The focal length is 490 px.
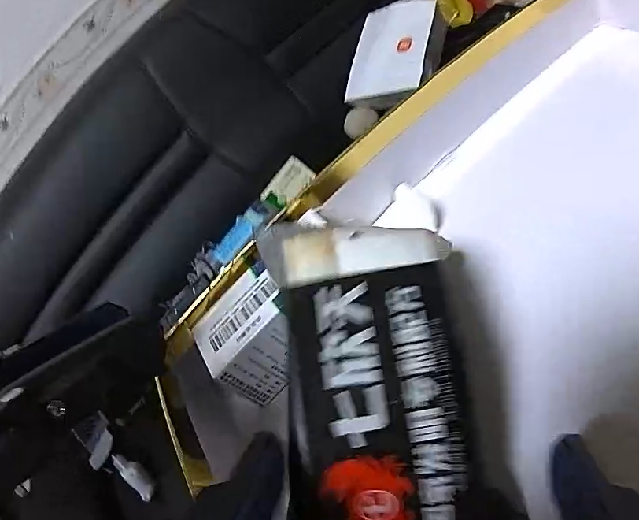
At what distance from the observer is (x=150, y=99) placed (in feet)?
2.865

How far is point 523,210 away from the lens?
18.6 centimetres

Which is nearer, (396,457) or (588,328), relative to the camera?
(396,457)

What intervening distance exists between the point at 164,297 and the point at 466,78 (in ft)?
2.686

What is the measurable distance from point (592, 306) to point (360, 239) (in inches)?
3.27

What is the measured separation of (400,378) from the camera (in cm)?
11.8

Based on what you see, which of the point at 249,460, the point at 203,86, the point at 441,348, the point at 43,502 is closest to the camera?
the point at 249,460

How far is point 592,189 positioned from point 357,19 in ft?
3.028

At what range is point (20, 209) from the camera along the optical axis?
85.1cm

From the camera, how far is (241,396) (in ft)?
0.697

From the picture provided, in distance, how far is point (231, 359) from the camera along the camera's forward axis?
0.599ft

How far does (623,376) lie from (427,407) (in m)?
0.068

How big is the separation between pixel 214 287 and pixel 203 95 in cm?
78.1

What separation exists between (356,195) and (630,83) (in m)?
0.148

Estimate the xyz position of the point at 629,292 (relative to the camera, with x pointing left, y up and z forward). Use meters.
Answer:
(-0.105, -0.009, 0.139)

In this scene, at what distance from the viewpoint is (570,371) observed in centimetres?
13.8

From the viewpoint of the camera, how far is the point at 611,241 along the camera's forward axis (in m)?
0.154

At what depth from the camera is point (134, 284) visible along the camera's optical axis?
0.913 m

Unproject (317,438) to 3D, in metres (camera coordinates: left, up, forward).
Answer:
(0.001, -0.043, 0.113)

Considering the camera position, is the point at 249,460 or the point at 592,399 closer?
the point at 249,460

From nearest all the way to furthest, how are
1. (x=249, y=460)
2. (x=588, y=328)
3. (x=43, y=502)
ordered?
(x=249, y=460), (x=588, y=328), (x=43, y=502)

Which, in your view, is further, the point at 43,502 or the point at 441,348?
the point at 43,502

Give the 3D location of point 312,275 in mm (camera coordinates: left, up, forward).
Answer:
(2, -4, 137)
